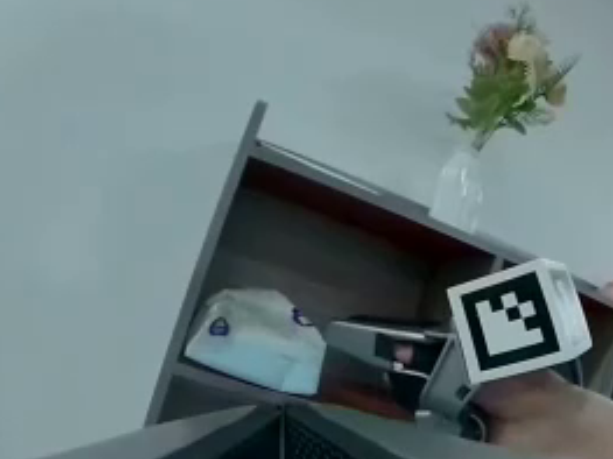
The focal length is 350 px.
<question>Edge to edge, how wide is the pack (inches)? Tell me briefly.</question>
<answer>It's about 3.5 inches across.</answer>
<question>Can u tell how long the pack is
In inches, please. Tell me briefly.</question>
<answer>4.9 inches end to end.</answer>
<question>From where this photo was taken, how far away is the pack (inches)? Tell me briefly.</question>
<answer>About 12.5 inches from the camera.</answer>
